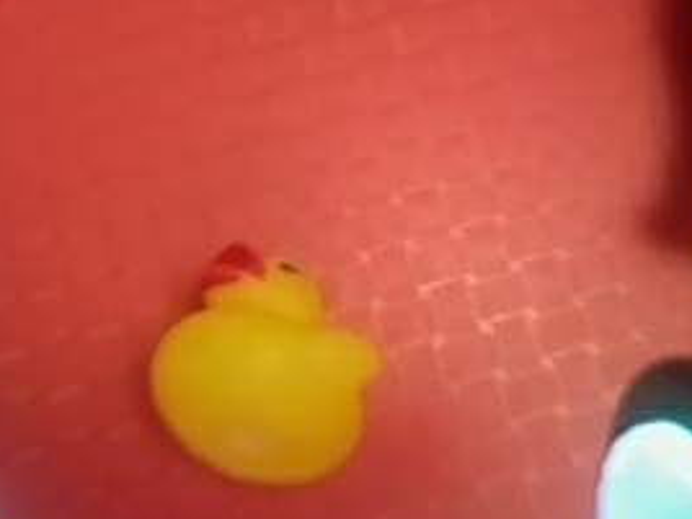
How far is the surface at (x=122, y=130) from where the picture was taken? -> 146 millimeters
farther from camera: the yellow duck at pixel (x=264, y=380) or the surface at (x=187, y=499)? -> the surface at (x=187, y=499)
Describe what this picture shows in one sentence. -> A yellow toy duck with a red beak lies on a red textured surface, with part of a dark object with a bright pale-cyan area at the lower right edge.
please estimate depth for the surface at (x=104, y=424) -> 140 millimeters
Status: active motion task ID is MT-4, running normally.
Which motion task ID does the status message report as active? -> MT-4
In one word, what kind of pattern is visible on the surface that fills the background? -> Basketweave
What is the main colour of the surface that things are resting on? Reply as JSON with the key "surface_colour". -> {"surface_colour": "red"}
